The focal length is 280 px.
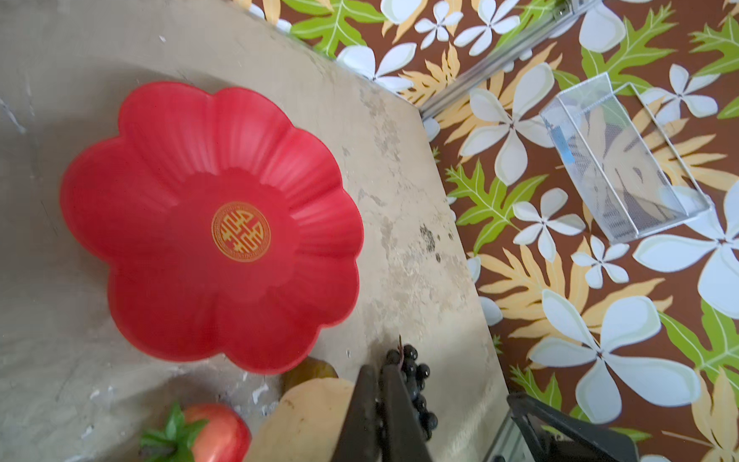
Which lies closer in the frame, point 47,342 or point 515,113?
point 47,342

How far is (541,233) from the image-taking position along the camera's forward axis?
641 mm

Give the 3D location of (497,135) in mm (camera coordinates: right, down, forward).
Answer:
(325, -228, 702)

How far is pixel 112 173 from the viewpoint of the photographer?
201 millimetres

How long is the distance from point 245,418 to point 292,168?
0.789 feet

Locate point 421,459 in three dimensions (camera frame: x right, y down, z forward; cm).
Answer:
(1.1, 4.5, 6.0)

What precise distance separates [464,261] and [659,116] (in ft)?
1.45

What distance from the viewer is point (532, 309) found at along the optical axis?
2.163 ft

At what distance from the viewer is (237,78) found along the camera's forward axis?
35.4cm

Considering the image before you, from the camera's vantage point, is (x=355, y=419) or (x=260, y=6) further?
(x=260, y=6)

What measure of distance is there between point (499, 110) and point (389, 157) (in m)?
0.35

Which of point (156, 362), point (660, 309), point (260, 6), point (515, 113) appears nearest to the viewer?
point (156, 362)

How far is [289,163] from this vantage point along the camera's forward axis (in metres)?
0.34

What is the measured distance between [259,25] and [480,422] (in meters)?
0.72

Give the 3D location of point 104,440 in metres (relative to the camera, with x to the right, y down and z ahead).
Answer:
(-0.172, 0.127, 0.193)

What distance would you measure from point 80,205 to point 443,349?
0.49 m

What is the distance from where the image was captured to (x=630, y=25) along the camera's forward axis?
0.53 metres

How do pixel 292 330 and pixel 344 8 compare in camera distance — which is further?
pixel 344 8

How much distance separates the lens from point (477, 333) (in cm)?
61.2

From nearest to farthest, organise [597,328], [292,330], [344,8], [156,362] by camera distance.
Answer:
[156,362], [292,330], [344,8], [597,328]

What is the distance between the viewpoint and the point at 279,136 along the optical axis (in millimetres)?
326

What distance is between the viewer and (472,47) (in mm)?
637

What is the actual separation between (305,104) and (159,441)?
1.281ft
